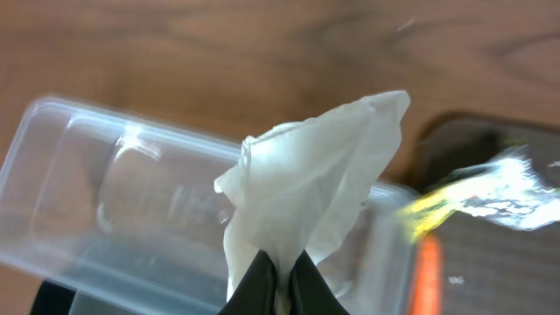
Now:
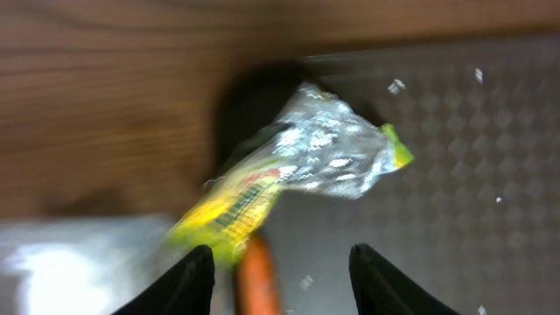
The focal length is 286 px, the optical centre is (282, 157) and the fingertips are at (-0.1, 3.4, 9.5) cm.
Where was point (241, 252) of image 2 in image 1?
[419, 240]
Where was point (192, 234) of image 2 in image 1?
[402, 217]
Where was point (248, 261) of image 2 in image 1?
[424, 249]
